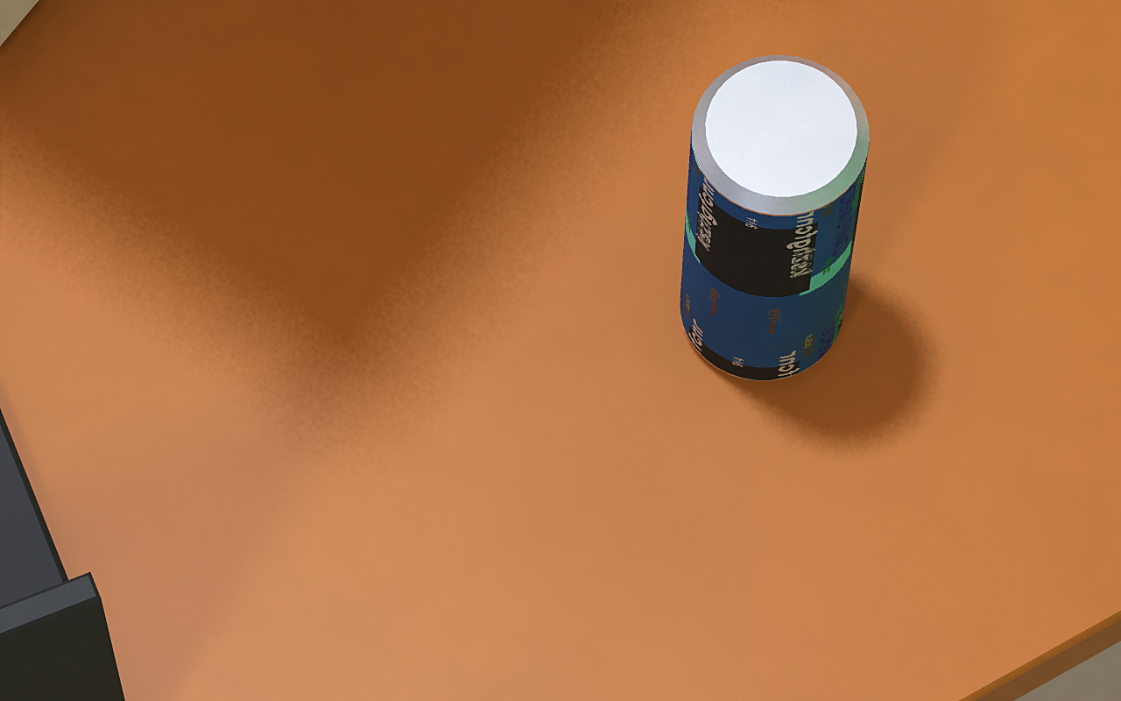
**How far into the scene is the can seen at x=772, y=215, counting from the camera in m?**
about 1.26 metres

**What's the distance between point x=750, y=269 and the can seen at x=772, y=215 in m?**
about 0.04 metres

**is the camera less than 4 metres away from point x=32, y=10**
yes

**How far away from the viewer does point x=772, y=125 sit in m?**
about 1.27 metres

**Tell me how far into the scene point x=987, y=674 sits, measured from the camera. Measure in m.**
about 1.34 metres

